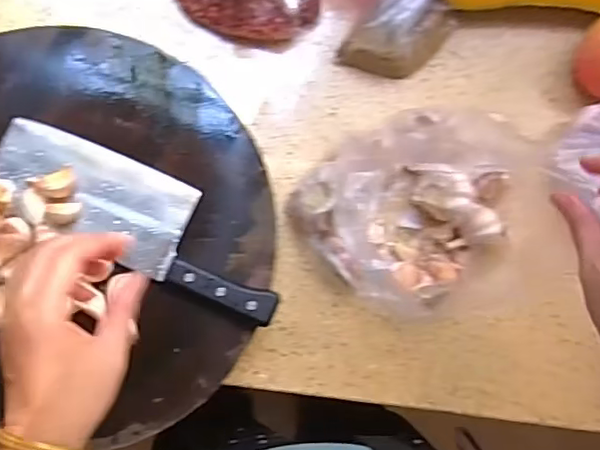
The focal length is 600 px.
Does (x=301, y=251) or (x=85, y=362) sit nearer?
(x=85, y=362)

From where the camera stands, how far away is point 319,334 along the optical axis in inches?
22.46

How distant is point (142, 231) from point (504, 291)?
1.167ft

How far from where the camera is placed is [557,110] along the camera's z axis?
2.164 feet

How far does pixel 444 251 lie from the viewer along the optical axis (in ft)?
1.97

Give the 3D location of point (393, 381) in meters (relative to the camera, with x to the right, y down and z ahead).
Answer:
(0.085, 0.150, 0.576)

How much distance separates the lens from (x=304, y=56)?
0.61m

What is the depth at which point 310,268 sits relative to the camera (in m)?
0.58

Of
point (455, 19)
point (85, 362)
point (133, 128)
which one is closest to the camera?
point (85, 362)

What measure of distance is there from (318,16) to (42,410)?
0.46 metres

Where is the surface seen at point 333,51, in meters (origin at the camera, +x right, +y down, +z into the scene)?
(0.028, -0.169, 0.616)

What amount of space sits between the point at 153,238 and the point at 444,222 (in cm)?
27.7

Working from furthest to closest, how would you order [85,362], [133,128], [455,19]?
[455,19] → [133,128] → [85,362]

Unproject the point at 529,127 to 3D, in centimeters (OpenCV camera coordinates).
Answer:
(22.5, -9.5, 64.8)

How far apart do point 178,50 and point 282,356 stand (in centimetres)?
30.8

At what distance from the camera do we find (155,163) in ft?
1.73

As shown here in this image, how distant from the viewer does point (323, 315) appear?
1.881ft

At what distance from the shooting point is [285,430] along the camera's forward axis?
1166 millimetres

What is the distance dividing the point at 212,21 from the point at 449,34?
0.774 feet

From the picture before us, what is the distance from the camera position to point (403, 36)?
1.962ft

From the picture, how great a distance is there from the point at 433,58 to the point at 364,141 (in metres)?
0.14

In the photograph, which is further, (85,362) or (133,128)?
(133,128)
